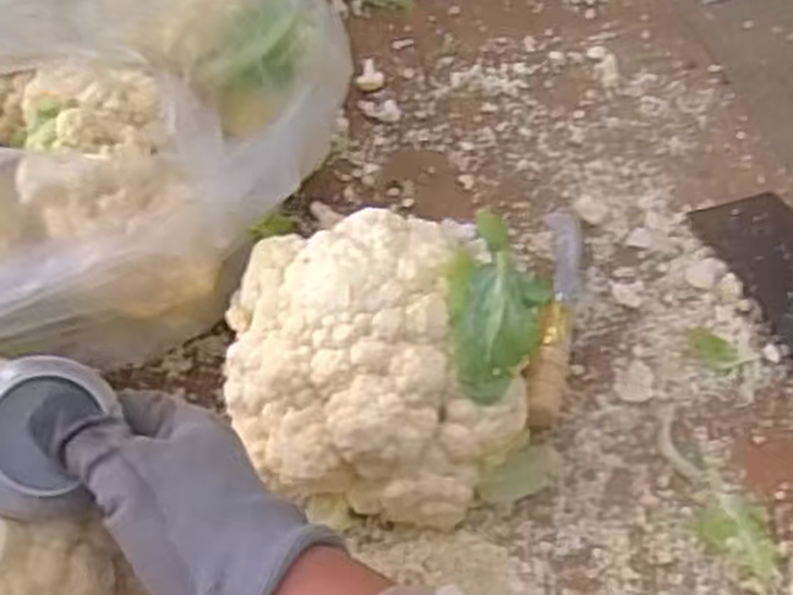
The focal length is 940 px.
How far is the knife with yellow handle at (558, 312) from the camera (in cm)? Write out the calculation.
Edge pixels: (570, 210), (540, 428)
Real span ~ 14.5 cm
Apparent span = sqrt((570 - 540)**2 + (428 - 210)**2) = 220 px
Distance = focal length * real span / apparent span = 940 * 14.5 / 220 = 62.0 cm
